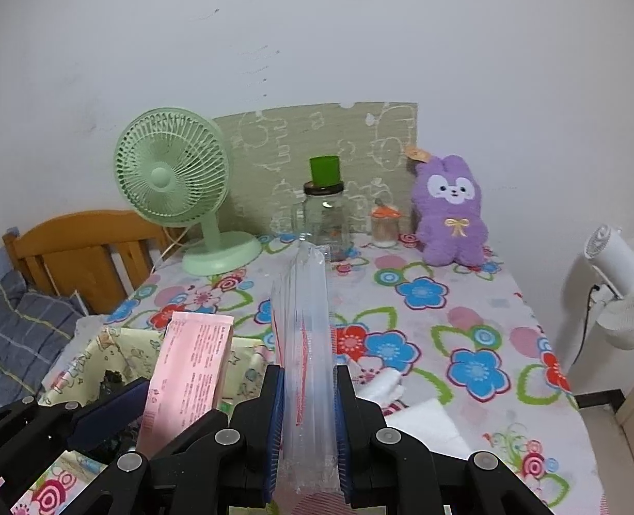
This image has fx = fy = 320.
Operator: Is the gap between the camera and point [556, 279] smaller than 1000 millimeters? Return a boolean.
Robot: True
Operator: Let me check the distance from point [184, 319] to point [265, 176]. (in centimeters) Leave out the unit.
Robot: 56.6
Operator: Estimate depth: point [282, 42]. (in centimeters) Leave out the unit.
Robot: 54.0
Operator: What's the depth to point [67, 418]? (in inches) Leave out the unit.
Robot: 3.7
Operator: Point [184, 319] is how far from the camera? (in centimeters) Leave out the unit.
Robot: 16.3
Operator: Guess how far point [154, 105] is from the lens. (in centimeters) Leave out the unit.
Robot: 62.7
